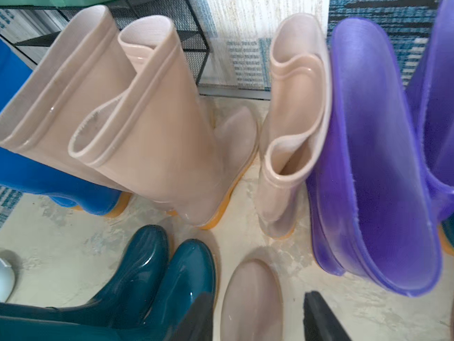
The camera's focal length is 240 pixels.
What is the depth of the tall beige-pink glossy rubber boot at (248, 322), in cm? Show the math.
True span ≈ 8.8 cm
Edges: (220, 322), (282, 324)
Span in the image = √((282 − 220)² + (324 − 322)²) = 62 px
Depth = focal length × true span ÷ span in the image = 240 × 8.8 ÷ 62 = 34.1 cm
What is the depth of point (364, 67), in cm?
16.2
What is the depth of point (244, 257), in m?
0.391
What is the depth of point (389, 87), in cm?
15.0
